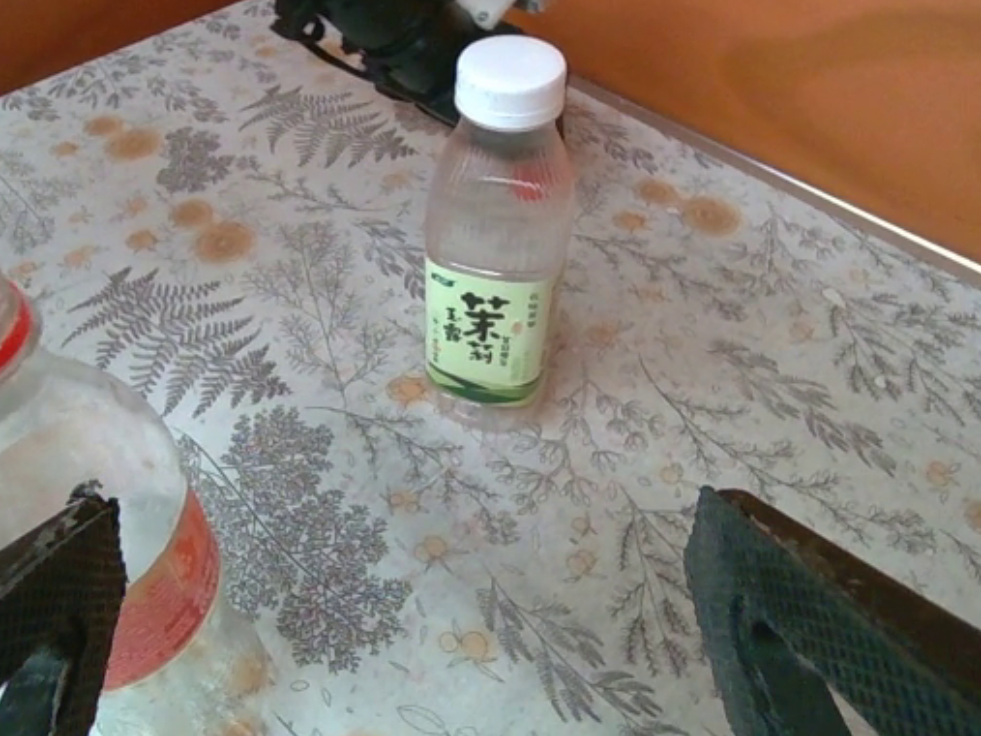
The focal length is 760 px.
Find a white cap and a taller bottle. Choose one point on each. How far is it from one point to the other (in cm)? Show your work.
White cap: pixel (511, 80), depth: about 26.4 cm
Taller bottle: pixel (492, 295), depth: about 31.9 cm
Gap in the image plane: about 7.6 cm
Depth gap = 31.9 - 26.4 = 5.5 cm
Distance = sqrt(gap in the image plane^2 + depth gap^2) = sqrt(7.6^2 + 5.5^2) = 9.4 cm
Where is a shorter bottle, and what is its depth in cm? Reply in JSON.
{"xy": [20, 469], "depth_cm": 15.7}
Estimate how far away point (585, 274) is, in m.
0.476
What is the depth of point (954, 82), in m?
0.460
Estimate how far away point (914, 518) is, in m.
0.355
